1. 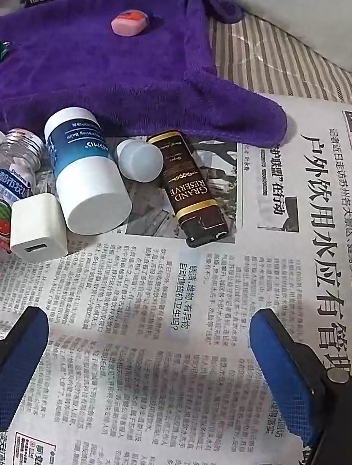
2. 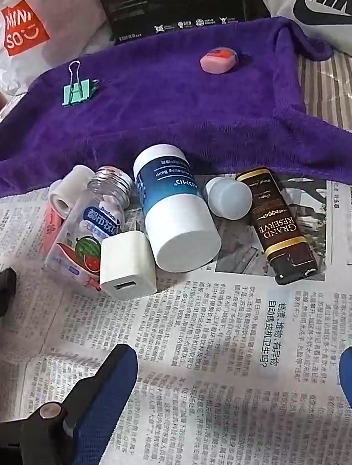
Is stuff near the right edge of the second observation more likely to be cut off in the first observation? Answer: no
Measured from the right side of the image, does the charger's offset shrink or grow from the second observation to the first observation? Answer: grow
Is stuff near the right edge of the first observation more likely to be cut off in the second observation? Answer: yes
